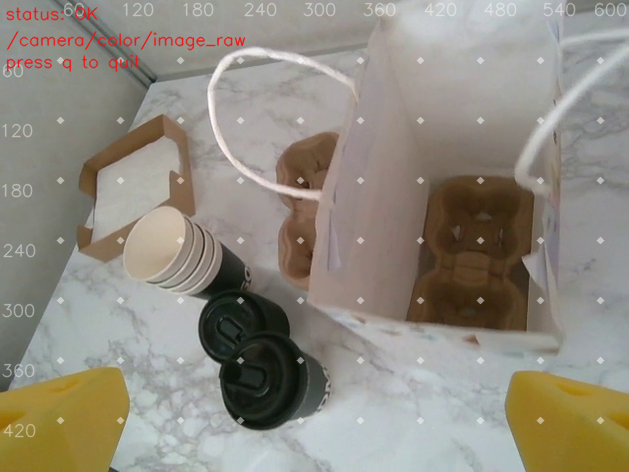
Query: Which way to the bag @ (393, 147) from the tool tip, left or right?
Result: Right.
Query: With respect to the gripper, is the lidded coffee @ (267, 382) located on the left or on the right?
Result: Left.
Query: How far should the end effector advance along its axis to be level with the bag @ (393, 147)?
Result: 25.0 cm.
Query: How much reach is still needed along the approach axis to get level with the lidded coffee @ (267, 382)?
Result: 19.0 cm.
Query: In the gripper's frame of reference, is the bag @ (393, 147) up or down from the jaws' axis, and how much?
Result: 0.8 cm up.
